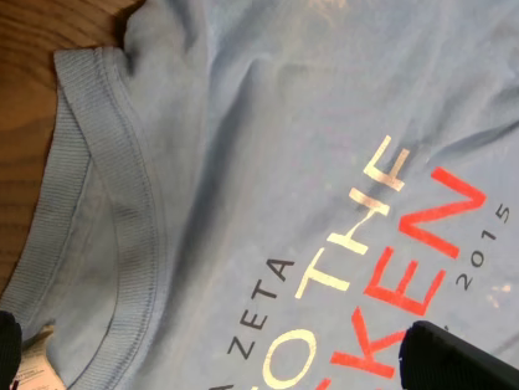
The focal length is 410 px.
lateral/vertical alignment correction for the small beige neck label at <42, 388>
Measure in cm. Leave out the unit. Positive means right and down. [-7.4, 8.2]
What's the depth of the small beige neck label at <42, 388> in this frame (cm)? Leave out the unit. 17.6
